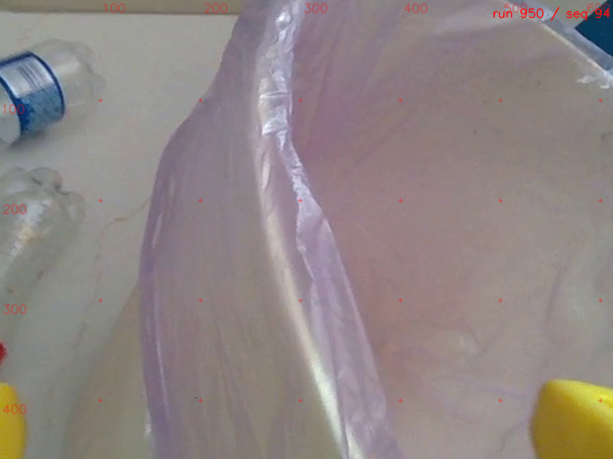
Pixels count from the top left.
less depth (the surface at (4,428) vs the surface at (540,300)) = the surface at (4,428)
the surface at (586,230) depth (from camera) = 0.294 metres
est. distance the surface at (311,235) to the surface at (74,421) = 0.303 metres
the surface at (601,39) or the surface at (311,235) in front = the surface at (311,235)
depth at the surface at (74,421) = 0.331 metres
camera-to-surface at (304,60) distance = 0.194 metres
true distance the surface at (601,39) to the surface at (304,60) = 0.571 metres
